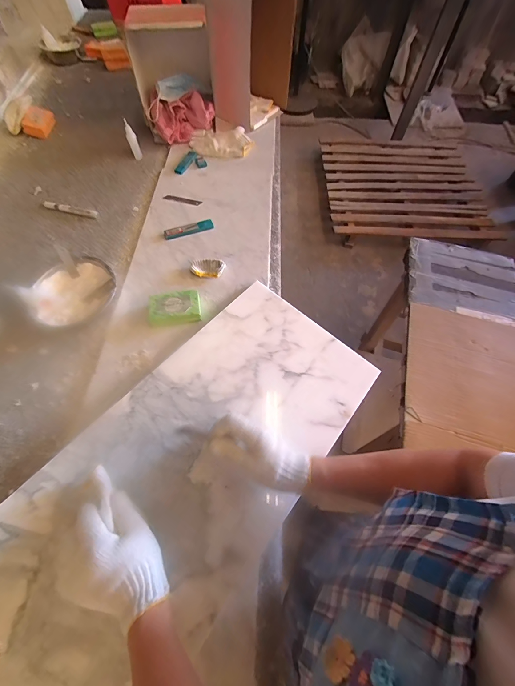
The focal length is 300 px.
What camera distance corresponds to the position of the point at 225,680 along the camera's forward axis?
352 millimetres

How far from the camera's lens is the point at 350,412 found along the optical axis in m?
0.516

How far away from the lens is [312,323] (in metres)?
0.594

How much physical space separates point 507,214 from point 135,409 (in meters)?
2.511

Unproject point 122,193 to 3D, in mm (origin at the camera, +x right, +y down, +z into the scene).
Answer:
(-344, -379, 765)

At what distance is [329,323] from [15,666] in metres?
1.446

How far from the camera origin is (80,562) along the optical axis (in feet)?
1.121

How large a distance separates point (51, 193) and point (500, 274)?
122.4 centimetres

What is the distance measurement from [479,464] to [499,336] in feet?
1.851

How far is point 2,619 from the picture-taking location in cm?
33.6

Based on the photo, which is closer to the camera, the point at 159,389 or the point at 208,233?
the point at 159,389

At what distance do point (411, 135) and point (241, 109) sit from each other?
1.962 meters

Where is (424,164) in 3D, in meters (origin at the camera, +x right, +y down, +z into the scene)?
(1.116, -1.193, 2.006)

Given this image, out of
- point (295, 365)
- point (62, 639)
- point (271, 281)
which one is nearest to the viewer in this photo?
point (62, 639)

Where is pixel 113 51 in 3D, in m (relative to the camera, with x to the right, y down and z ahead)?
(-0.492, -0.994, 1.025)

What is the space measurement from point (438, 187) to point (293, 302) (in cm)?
128.2

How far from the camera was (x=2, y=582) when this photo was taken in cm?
35.1

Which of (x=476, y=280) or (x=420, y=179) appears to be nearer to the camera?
(x=476, y=280)

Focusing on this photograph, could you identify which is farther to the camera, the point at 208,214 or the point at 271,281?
the point at 208,214

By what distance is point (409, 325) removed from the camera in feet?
2.456

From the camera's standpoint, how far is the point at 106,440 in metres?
0.446

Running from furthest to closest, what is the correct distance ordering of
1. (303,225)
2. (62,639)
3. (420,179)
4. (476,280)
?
(420,179) → (303,225) → (476,280) → (62,639)

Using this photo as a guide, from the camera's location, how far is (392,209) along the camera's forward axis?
1.789 meters
